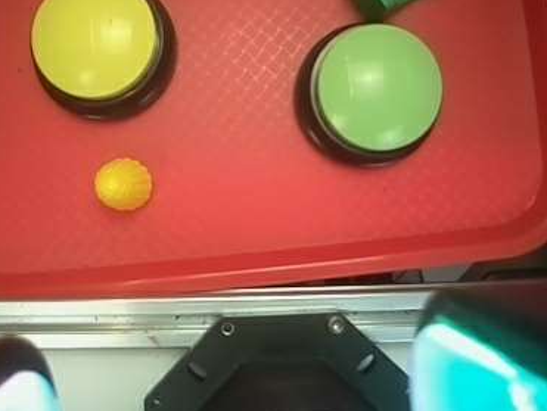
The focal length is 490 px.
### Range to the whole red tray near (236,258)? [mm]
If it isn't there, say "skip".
roughly 300 mm

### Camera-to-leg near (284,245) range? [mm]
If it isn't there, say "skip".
skip

